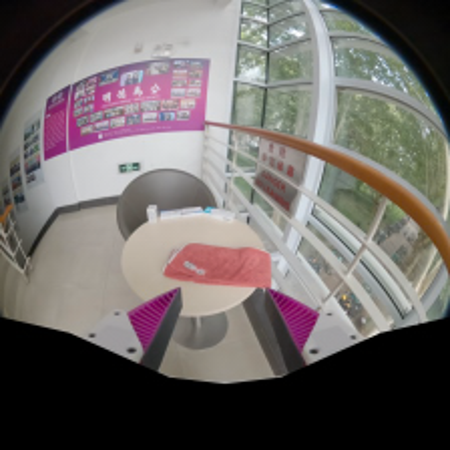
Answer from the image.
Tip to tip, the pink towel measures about 36cm.
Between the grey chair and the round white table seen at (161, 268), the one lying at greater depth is the grey chair.
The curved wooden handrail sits 41cm from the camera.
